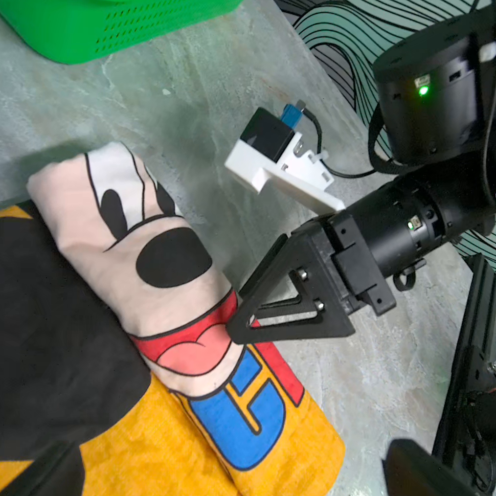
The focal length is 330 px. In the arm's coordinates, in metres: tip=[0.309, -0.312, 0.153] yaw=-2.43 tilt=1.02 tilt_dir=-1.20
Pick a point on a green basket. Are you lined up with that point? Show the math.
Green basket: pixel (80, 14)
Going straight down, the gripper lands at: (127, 445)
Offset right in the picture: about -0.084 m
Offset up in the picture: about 0.268 m
Picture right, in the arm's axes = (cos(yaw), sin(yaw)) = (cos(-2.43), sin(-2.43)) = (-0.757, -0.653)
Picture up, in the arm's axes = (-sin(yaw), cos(yaw)) = (0.653, -0.757)
Move = offset right * picture right + offset up * picture up = -0.084 * (-0.757, -0.653) + 0.268 * (0.653, -0.757) = (0.239, -0.148) m
New position = tip + move = (0.309, -0.312) + (0.239, -0.148) = (0.548, -0.460) m
Length of the move = sqrt(0.239^2 + (-0.148)^2) = 0.281 m
Lined up (within 0.02 m)? 0.281 >= 0.02, so no
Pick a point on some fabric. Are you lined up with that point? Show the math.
Fabric: pixel (123, 236)
Going straight down, the gripper lands at: (127, 445)
Offset right in the picture: about -0.025 m
Offset up in the picture: about 0.124 m
Picture right, in the arm's axes = (cos(yaw), sin(yaw)) = (cos(-2.43), sin(-2.43)) = (-0.757, -0.653)
Picture up, in the arm's axes = (-sin(yaw), cos(yaw)) = (0.653, -0.757)
Move = offset right * picture right + offset up * picture up = -0.025 * (-0.757, -0.653) + 0.124 * (0.653, -0.757) = (0.100, -0.078) m
New position = tip + move = (0.309, -0.312) + (0.100, -0.078) = (0.409, -0.390) m
Length of the move = sqrt(0.100^2 + (-0.078)^2) = 0.127 m
Lined up (within 0.02 m)? 0.127 >= 0.02, so no
